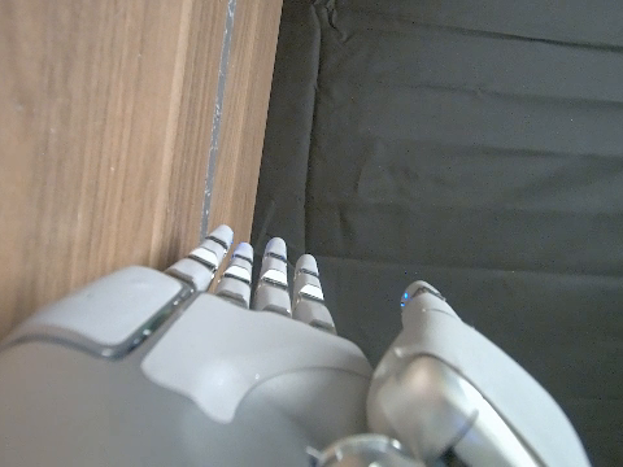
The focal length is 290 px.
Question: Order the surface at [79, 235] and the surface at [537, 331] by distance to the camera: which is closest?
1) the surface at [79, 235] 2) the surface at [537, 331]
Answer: 1

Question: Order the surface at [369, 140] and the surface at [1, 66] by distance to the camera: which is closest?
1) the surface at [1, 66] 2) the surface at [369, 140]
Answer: 1

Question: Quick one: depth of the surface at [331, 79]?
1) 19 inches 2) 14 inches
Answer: 1

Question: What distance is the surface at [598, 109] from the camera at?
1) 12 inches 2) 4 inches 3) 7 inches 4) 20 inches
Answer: 4

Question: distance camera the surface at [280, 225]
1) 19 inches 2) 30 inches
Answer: 1

